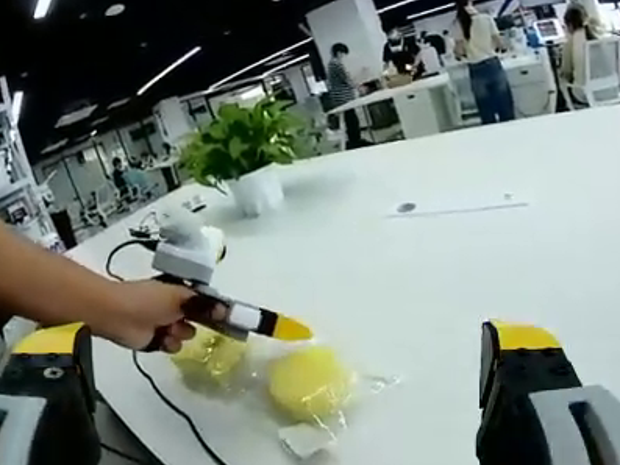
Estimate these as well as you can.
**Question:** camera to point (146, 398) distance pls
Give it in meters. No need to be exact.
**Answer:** ~0.4 m

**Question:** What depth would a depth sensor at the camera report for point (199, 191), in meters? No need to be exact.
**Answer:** ~1.6 m

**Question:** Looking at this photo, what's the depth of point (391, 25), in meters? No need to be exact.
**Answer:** ~5.5 m

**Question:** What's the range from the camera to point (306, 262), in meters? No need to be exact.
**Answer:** ~0.6 m

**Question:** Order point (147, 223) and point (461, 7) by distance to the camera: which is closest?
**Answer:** point (147, 223)

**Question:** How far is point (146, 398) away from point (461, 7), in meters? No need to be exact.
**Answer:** ~3.0 m

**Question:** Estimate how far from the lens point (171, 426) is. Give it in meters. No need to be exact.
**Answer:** ~0.3 m

